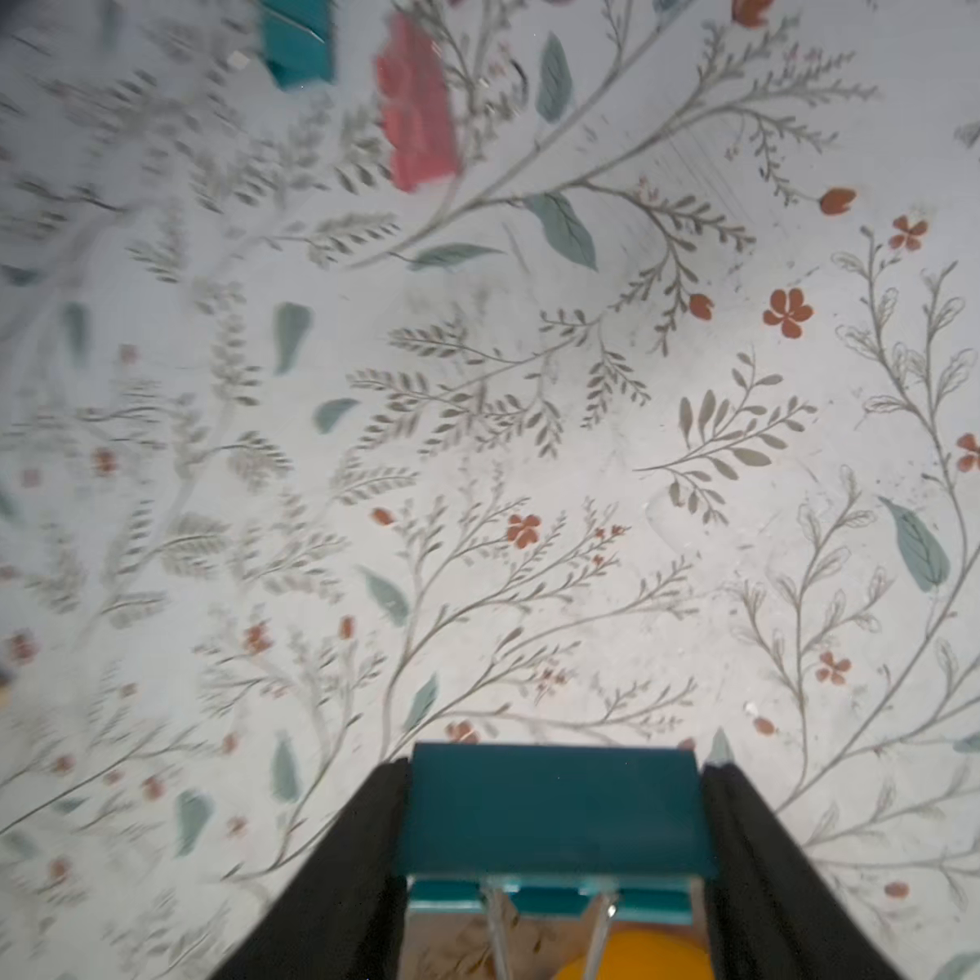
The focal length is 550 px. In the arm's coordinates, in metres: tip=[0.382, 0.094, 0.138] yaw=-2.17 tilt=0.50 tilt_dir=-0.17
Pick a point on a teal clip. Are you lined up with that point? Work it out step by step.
Teal clip: at (553, 819)
Going straight down, the gripper lands at: (566, 794)
Gap right in the image ≈ -0.001 m
Gap up in the image ≈ 0.001 m
Image right, in the arm's axes = (cos(yaw), sin(yaw)) = (cos(-2.17), sin(-2.17)) = (-0.564, -0.826)
Image up, in the arm's axes = (-sin(yaw), cos(yaw)) = (0.826, -0.564)
Move = gap right × image right + gap up × image up = -0.001 × (-0.564, -0.826) + 0.001 × (0.826, -0.564) = (0.001, 0.000) m
Goal = tip + move = (0.382, 0.094) + (0.001, 0.000) = (0.383, 0.094) m
Distance to move = √(0.001² + 0.000²) = 0.001 m
Lined up (within 0.02 m)? 0.001 < 0.02, so yes
